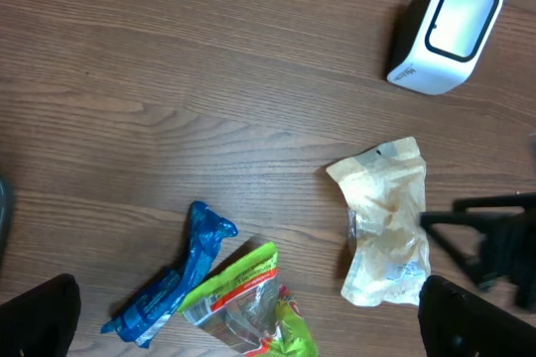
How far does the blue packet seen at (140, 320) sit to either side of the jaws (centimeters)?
left: 11.1 cm
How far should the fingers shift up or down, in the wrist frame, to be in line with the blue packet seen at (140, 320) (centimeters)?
down: 21.4 cm
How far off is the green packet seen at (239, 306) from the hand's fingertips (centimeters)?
27.1 cm
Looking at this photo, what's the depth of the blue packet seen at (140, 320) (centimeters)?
34.3 cm
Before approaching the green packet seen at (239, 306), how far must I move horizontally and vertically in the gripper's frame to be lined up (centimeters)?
left: 0.5 cm / down: 20.3 cm
